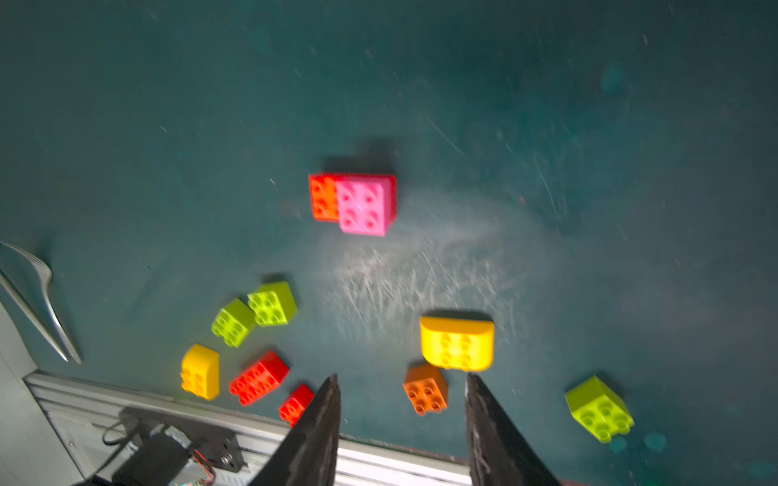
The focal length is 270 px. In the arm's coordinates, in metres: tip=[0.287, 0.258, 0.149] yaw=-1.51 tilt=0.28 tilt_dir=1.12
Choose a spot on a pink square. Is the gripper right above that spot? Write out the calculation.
Pink square: pixel (366, 195)
Where the gripper would land: (436, 248)
Gap right in the image ≈ -0.044 m
Gap up in the image ≈ 0.046 m
Image right, in the arm's axes = (cos(yaw), sin(yaw)) = (cos(-1.51), sin(-1.51)) = (0.061, -0.998)
Image up, in the arm's axes = (-sin(yaw), cos(yaw)) = (0.998, 0.061)
Move = gap right × image right + gap up × image up = -0.044 × (0.061, -0.998) + 0.046 × (0.998, 0.061) = (0.043, 0.047) m
Goal = tip + move = (0.287, 0.258) + (0.043, 0.047) = (0.330, 0.305) m
Length of the move = √(0.043² + 0.047²) = 0.064 m
Lined up (within 0.02 m)? 0.064 ≥ 0.02, so no
